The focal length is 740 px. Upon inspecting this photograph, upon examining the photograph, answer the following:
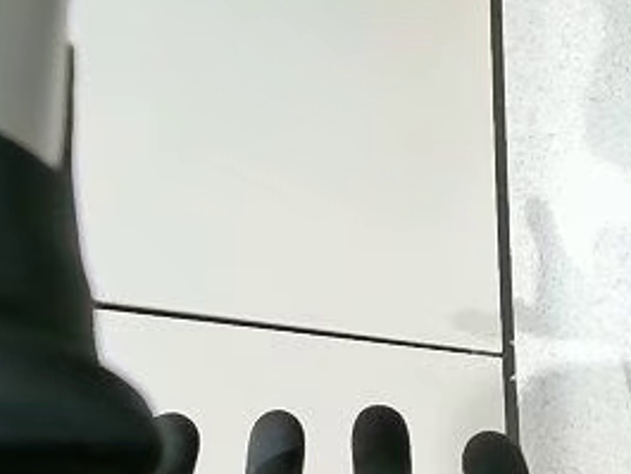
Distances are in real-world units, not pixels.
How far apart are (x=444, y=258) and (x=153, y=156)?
0.258 meters

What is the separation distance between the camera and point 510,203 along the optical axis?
2.122 ft

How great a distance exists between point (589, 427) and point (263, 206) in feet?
1.247

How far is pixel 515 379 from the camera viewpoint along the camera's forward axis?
0.610 meters

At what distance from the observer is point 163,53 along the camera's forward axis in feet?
0.945

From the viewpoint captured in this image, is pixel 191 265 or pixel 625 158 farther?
pixel 625 158

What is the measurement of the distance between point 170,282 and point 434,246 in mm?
242

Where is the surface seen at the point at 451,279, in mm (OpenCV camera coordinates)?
(91, 29, 488)

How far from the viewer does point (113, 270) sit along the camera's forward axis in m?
0.250

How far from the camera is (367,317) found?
15.41 inches

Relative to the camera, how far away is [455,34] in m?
0.548

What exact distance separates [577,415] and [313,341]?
32.8 centimetres

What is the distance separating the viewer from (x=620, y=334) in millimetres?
582

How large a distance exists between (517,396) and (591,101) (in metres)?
0.251

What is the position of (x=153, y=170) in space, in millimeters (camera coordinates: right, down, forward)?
(-58, -24, 274)

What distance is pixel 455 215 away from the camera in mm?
510

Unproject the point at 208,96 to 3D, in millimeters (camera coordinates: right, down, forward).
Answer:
(-42, -56, 307)

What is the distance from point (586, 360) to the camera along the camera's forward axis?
59.0 centimetres

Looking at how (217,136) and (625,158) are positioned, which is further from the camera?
(625,158)

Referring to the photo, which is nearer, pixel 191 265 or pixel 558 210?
pixel 191 265

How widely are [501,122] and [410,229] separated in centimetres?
24.3
